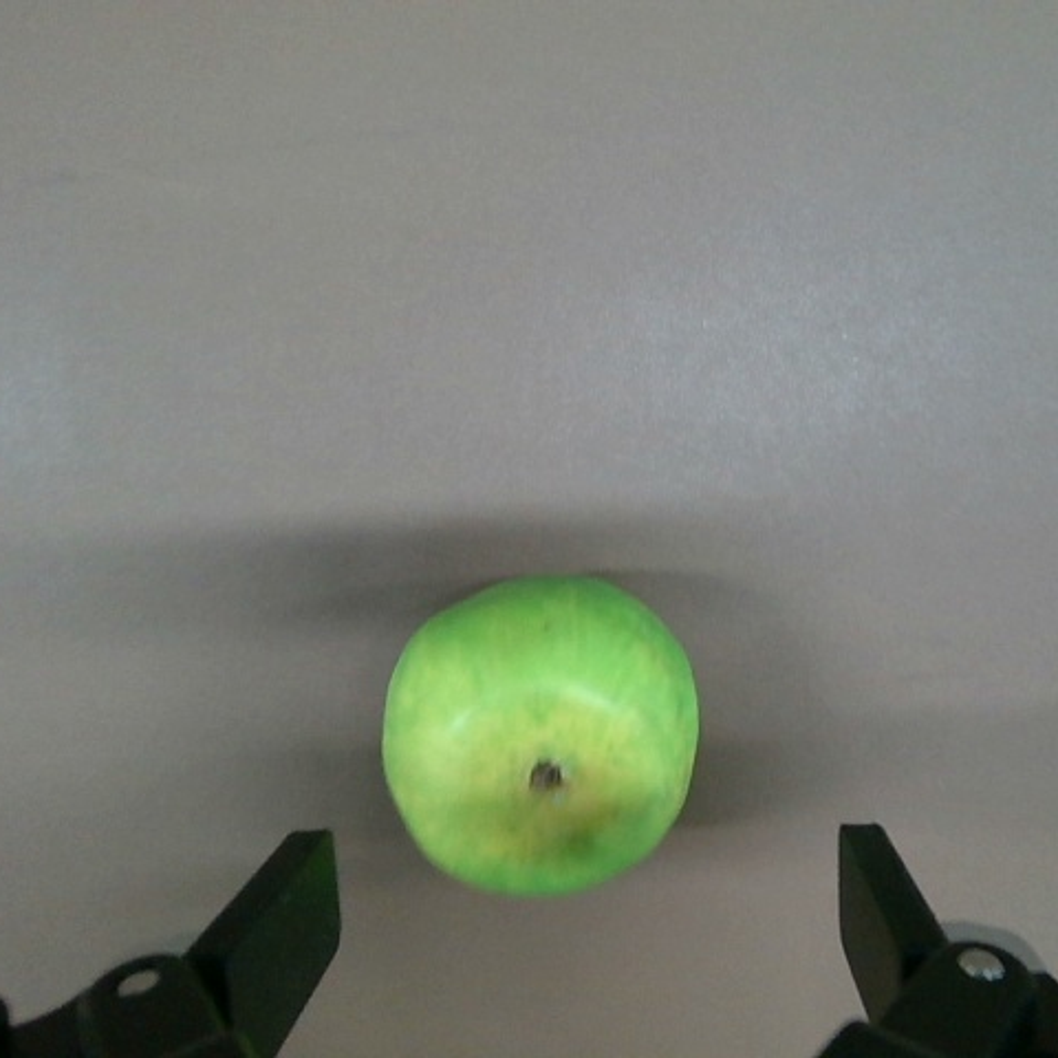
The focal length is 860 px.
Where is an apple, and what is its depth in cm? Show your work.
Location: (545, 735)
Edges: (532, 896), (548, 577)
Size in pixels = √((548 - 532)² + (896 - 577)²) = 319 px
True size ≈ 7.6 cm
Distance from the camera = focal length × true size / size in pixels = 860 × 7.6 / 319 = 20.5 cm
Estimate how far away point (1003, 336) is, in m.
0.239
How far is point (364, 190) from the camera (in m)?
0.236
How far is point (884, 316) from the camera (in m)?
0.239
